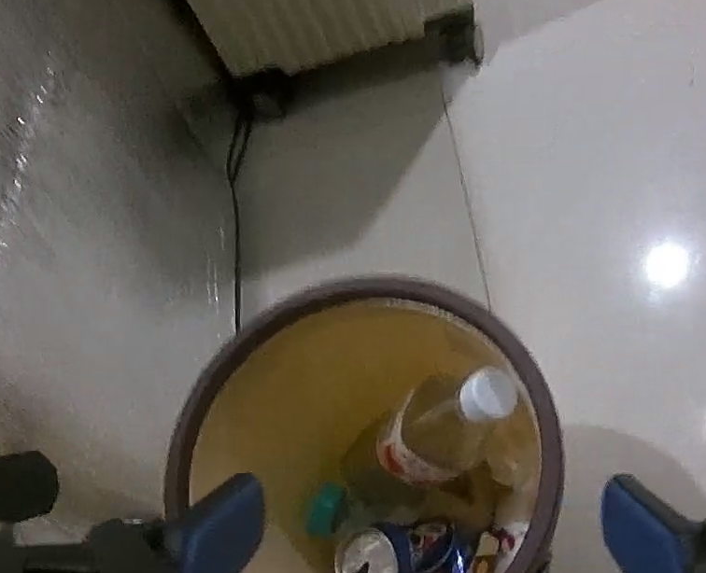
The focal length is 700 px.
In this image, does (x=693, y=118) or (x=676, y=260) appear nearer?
(x=676, y=260)

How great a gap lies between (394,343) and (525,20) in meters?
0.637

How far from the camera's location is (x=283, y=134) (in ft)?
3.109

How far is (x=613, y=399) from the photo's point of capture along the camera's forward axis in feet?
2.015

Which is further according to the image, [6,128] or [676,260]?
[676,260]

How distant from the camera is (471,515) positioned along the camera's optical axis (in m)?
0.541

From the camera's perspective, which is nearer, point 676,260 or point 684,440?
point 684,440

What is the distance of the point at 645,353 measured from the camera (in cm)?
62.4

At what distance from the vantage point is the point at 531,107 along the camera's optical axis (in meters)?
0.828

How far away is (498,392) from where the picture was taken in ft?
1.349

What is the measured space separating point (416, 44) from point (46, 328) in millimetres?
690

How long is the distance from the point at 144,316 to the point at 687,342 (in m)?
0.507

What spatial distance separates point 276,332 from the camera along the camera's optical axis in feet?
1.541

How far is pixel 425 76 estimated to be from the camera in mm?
919

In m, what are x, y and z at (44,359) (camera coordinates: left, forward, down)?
(0.220, 0.457, 0.049)

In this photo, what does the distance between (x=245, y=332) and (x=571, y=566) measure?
0.348 meters

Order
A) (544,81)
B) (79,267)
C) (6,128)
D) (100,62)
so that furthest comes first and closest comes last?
(544,81)
(100,62)
(79,267)
(6,128)

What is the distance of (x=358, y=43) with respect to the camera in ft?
2.899

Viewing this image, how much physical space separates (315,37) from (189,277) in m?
0.378

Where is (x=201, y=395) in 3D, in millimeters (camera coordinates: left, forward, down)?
(102, 452, 71)

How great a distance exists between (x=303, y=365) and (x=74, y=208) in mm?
230

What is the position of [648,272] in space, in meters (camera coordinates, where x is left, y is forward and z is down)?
(-0.300, 0.666, -0.017)

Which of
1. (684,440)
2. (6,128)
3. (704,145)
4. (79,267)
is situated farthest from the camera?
(704,145)
